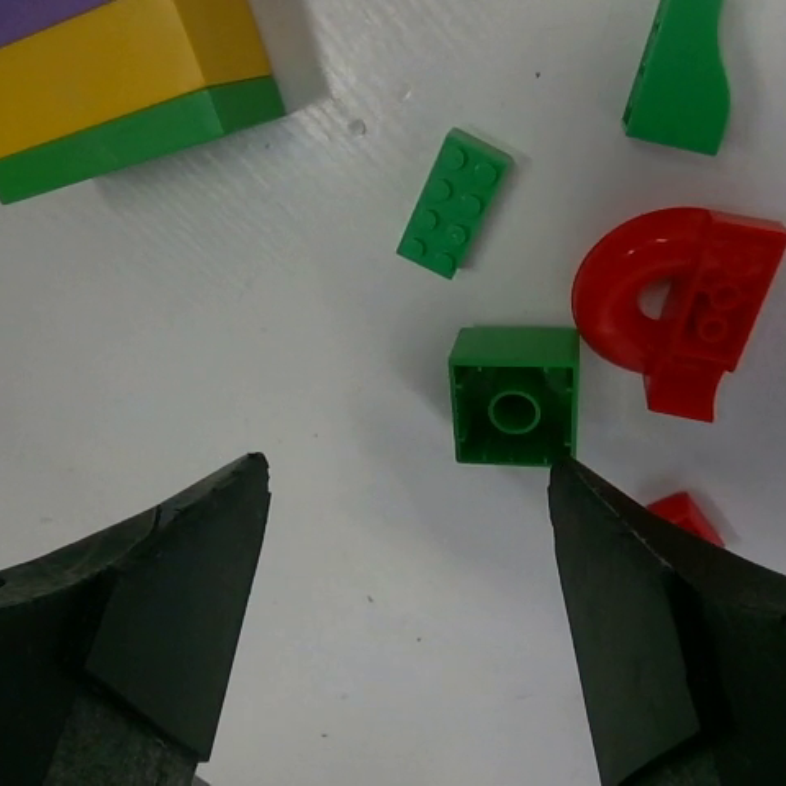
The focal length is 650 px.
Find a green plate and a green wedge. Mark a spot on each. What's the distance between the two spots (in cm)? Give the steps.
Green plate: at (454, 202), depth ≈ 15.4 cm
Green wedge: at (678, 74), depth ≈ 12.4 cm
Gap across the image ≈ 4.6 cm
Depth gap = 15.4 - 12.4 = 3.0 cm
Distance = √(gap across the image² + depth gap²) = √(4.6² + 3.0²) = 5.5 cm
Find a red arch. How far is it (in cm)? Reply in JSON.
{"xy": [678, 303], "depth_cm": 14.7}
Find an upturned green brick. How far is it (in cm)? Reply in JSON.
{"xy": [514, 397], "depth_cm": 16.8}
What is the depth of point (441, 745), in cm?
28.7
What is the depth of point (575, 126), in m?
0.146
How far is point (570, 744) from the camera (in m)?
0.267
